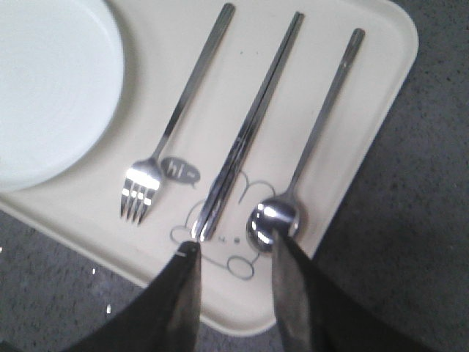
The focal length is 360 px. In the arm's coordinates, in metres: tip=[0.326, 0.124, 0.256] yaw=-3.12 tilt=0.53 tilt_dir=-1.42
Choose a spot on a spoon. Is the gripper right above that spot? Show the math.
Spoon: pixel (277, 214)
Going straight down, the gripper lands at: (256, 245)
Error right in the image ~ 0.015 m
Error up in the image ~ 0.022 m
Image right, in the arm's axes = (cos(yaw), sin(yaw)) = (cos(-3.12), sin(-3.12)) = (-1.000, -0.022)
Image up, in the arm's axes = (-sin(yaw), cos(yaw)) = (0.022, -1.000)
Move = error right * image right + error up * image up = 0.015 * (-1.000, -0.022) + 0.022 * (0.022, -1.000) = (-0.015, -0.022) m
New position = tip + move = (0.326, 0.124) + (-0.015, -0.022) = (0.311, 0.102) m
Distance to move = sqrt((-0.015)**2 + (-0.022)**2) = 0.027 m
Lined up (within 0.02 m)? 0.027 >= 0.02, so no
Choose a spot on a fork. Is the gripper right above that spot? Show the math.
Fork: pixel (143, 176)
Going straight down, the gripper lands at: (256, 245)
Error right in the image ~ -0.080 m
Error up in the image ~ 0.052 m
Image right, in the arm's axes = (cos(yaw), sin(yaw)) = (cos(-3.12), sin(-3.12)) = (-1.000, -0.022)
Image up, in the arm's axes = (-sin(yaw), cos(yaw)) = (0.022, -1.000)
Move = error right * image right + error up * image up = -0.080 * (-1.000, -0.022) + 0.052 * (0.022, -1.000) = (0.081, -0.050) m
New position = tip + move = (0.326, 0.124) + (0.081, -0.050) = (0.407, 0.074) m
Distance to move = sqrt(0.081**2 + (-0.050)**2) = 0.095 m
Lined up (within 0.02 m)? 0.095 >= 0.02, so no
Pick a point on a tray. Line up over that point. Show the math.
Tray: pixel (74, 207)
Going straight down, the gripper lands at: (256, 245)
Error right in the image ~ -0.135 m
Error up in the image ~ 0.032 m
Image right, in the arm's axes = (cos(yaw), sin(yaw)) = (cos(-3.12), sin(-3.12)) = (-1.000, -0.022)
Image up, in the arm's axes = (-sin(yaw), cos(yaw)) = (0.022, -1.000)
Move = error right * image right + error up * image up = -0.135 * (-1.000, -0.022) + 0.032 * (0.022, -1.000) = (0.136, -0.029) m
New position = tip + move = (0.326, 0.124) + (0.136, -0.029) = (0.462, 0.095) m
Distance to move = sqrt(0.136**2 + (-0.029)**2) = 0.139 m
Lined up to begin with (within 0.02 m)? 0.139 >= 0.02, so no
